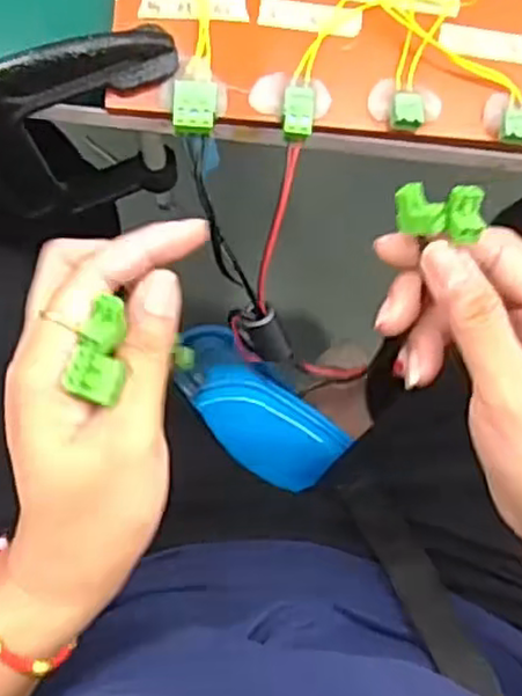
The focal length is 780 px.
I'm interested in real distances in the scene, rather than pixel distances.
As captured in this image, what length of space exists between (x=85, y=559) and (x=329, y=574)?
15.9cm

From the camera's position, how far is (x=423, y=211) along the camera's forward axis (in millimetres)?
293

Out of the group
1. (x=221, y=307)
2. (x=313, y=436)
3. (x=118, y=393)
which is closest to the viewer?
(x=118, y=393)

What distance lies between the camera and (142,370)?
28.7 centimetres

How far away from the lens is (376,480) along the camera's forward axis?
0.49 m

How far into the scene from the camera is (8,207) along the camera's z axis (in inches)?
15.47

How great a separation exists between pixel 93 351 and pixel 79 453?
0.04 meters

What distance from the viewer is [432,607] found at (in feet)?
1.30

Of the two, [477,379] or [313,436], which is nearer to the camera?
[477,379]

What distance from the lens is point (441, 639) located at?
379mm

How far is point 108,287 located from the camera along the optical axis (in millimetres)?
288

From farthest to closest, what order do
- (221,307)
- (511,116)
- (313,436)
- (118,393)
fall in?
1. (221,307)
2. (313,436)
3. (511,116)
4. (118,393)

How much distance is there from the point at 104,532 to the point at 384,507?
0.22m

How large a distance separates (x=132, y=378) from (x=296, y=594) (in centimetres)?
15.8

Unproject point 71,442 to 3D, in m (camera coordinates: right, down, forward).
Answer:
(-0.068, 0.034, 0.281)

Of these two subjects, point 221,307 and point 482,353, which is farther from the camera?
point 221,307

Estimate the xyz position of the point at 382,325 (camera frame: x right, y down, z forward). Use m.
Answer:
(0.049, -0.009, 0.319)

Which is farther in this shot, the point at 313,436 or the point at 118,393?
the point at 313,436

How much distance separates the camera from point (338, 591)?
1.286ft

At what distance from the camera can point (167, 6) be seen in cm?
31.3

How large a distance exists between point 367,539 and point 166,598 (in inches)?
4.73

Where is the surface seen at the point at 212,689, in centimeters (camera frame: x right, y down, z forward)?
(-1.6, 11.0, 26.5)
